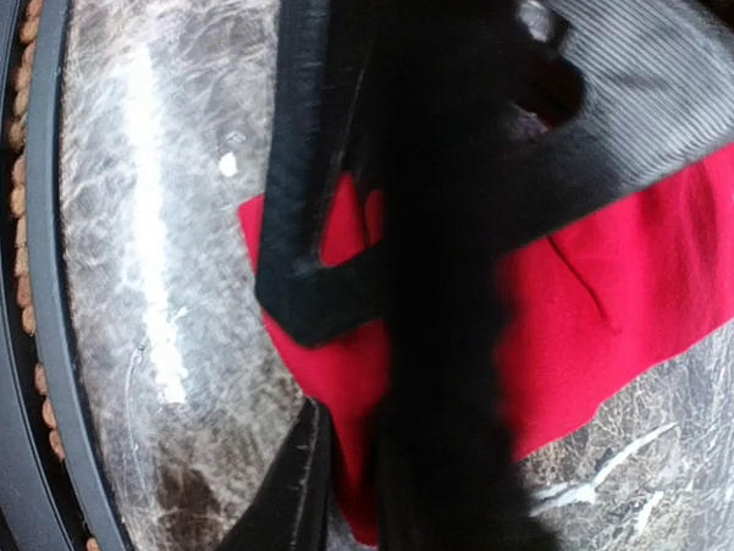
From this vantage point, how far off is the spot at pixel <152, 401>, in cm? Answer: Depth: 8.4 cm.
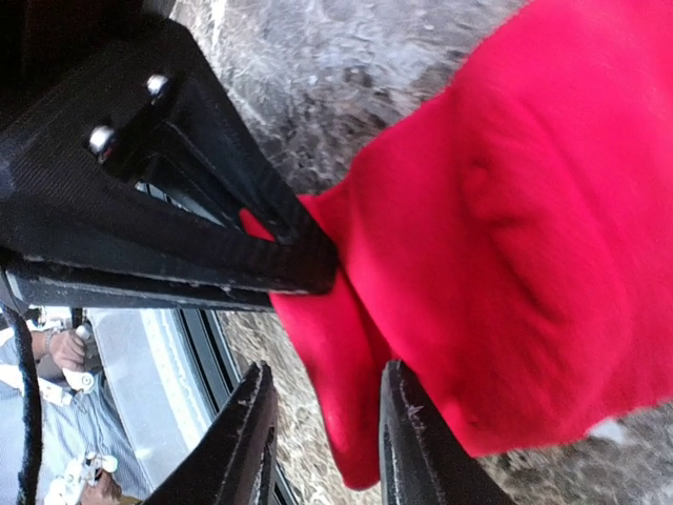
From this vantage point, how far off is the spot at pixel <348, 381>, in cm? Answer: Depth: 8.6 cm.
